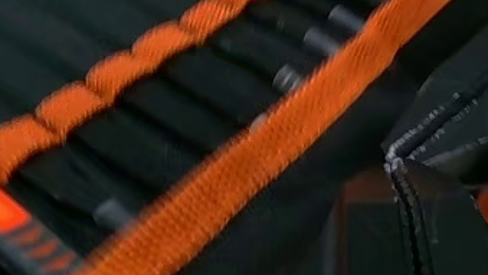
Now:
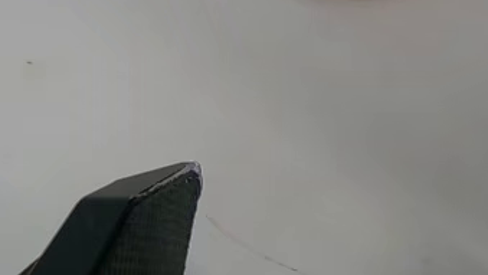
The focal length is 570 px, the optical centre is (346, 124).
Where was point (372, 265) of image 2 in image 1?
out of view
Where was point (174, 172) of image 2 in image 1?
on the gripper
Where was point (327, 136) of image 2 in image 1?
out of view
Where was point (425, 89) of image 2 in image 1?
out of view
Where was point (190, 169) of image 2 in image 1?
on the gripper
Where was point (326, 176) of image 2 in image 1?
out of view
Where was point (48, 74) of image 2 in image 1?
out of view
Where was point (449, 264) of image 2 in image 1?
out of view
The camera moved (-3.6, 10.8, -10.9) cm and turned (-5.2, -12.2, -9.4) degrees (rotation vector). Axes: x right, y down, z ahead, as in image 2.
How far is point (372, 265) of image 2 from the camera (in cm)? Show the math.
Same point in image 1: out of view, so can't triangulate
Depth by eye ≈ 13.9 cm
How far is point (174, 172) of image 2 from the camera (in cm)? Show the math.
Same point in image 1: it moves with the camera, so can't triangulate
Depth by eye ≈ 9.3 cm
